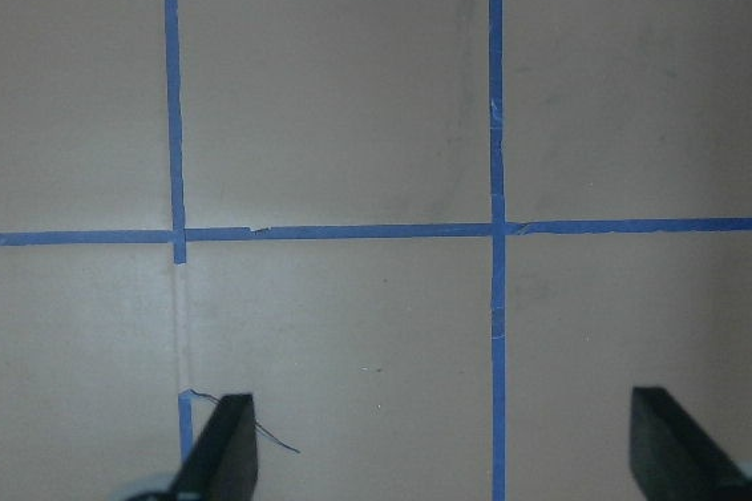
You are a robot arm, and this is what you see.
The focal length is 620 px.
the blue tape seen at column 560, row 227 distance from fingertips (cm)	33.1
